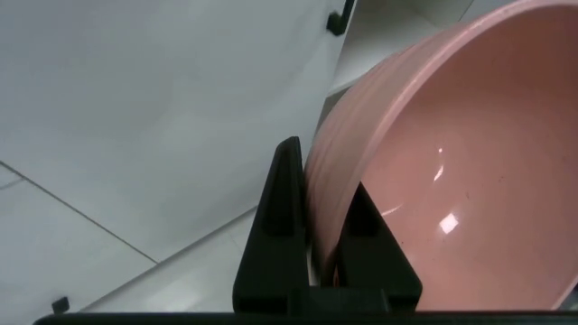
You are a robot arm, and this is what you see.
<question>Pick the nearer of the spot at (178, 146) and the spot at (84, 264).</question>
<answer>the spot at (178, 146)</answer>
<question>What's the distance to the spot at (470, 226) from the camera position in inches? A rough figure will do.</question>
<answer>approx. 6 inches</answer>
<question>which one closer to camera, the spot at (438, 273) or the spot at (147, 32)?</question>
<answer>the spot at (438, 273)</answer>
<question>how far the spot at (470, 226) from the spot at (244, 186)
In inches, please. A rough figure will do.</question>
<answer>approx. 18 inches</answer>
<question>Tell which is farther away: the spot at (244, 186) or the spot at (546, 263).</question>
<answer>the spot at (244, 186)</answer>
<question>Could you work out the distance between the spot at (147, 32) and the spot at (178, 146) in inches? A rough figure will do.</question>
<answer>approx. 6 inches</answer>
